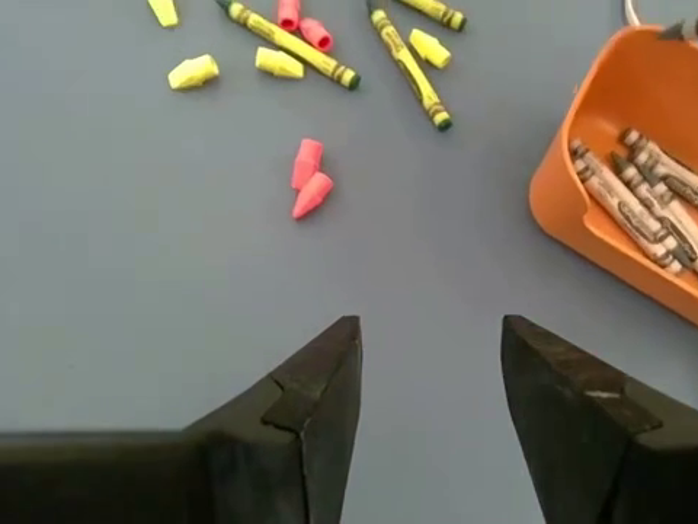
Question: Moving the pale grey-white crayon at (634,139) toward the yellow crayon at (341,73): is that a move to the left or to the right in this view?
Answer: left

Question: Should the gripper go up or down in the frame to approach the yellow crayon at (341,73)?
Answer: up

